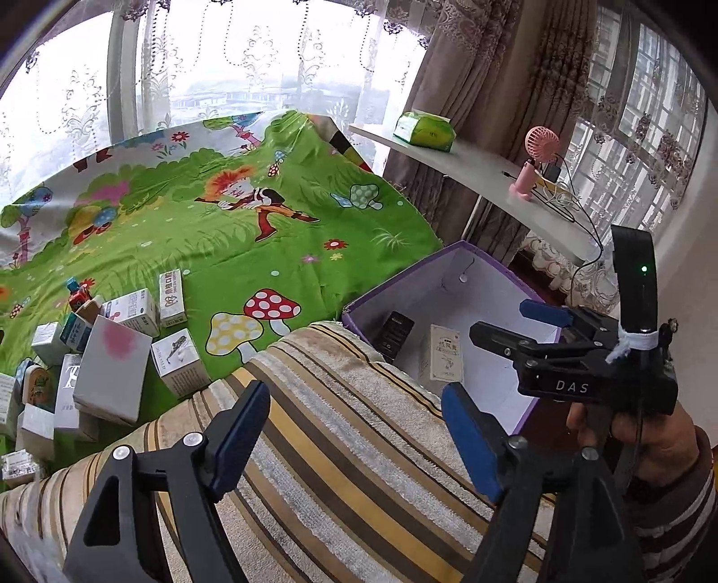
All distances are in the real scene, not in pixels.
As the crow flies, the point at (379, 320) to the point at (496, 92) is 113.7 cm.
Straight-line distance, the point at (504, 344) to the point at (432, 480): 9.5 cm.
Relative to the camera, the point at (379, 320) sits at a depth of 41.2 cm.
From the lens, the point at (536, 124) is about 90.0 cm away.
When the point at (122, 386) and the point at (342, 291) are compared by camera distance, the farther is the point at (342, 291).
The 3D distance between the point at (536, 124) and the point at (342, 291) comes to 139.3 cm.
The z-distance from the camera to the point at (504, 344) is 16.0 cm.
